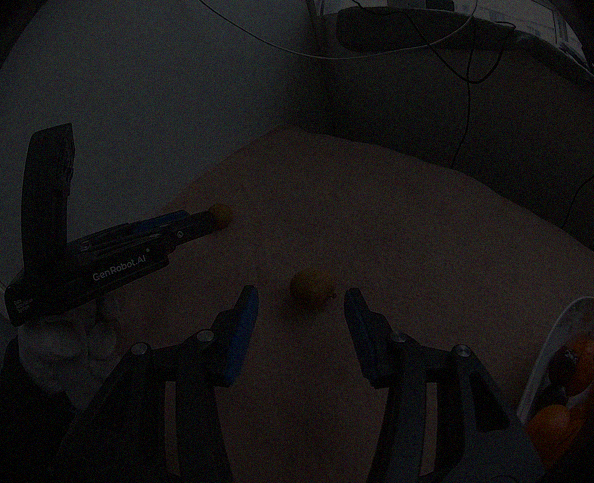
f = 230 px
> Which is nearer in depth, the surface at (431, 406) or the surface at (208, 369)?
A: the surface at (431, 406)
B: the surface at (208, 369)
B
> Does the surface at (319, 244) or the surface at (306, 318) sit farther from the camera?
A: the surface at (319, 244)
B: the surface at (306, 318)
A
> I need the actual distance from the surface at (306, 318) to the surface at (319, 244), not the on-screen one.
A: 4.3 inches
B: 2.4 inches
B
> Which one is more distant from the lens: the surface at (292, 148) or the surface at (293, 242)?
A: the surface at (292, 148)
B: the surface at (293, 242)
A
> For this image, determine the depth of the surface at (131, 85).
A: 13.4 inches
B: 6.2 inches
B
